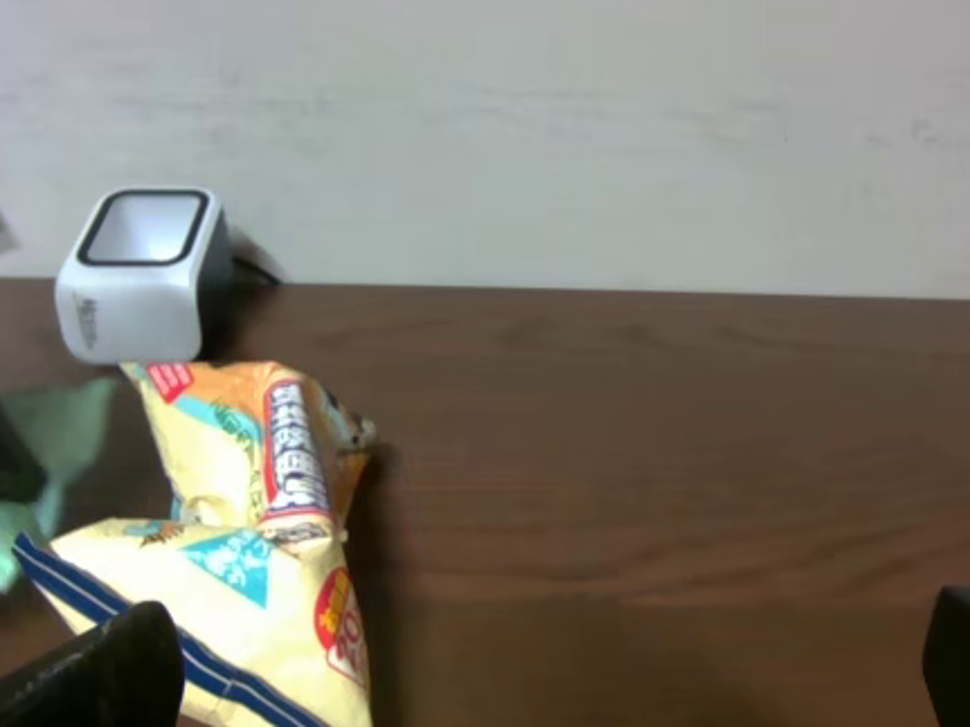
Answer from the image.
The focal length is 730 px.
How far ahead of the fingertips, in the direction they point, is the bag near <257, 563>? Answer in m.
0.114
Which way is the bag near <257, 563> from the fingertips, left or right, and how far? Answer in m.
left: 0.090
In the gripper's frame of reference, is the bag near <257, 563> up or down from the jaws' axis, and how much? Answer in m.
down: 0.071
